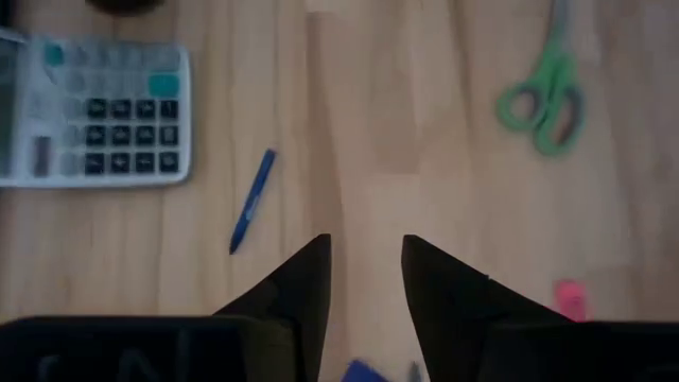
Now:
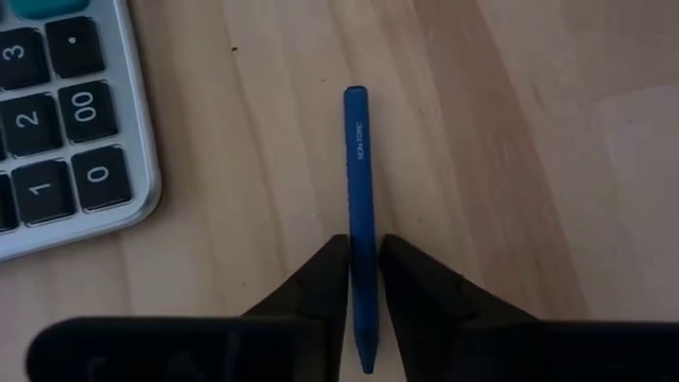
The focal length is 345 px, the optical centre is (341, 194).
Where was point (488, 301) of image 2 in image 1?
on the gripper
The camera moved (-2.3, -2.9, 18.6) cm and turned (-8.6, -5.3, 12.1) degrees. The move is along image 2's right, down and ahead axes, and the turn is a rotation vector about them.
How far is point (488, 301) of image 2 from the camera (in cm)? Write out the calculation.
Same point in image 1: it moves with the camera, so can't triangulate
Depth by eye ≈ 6.4 cm
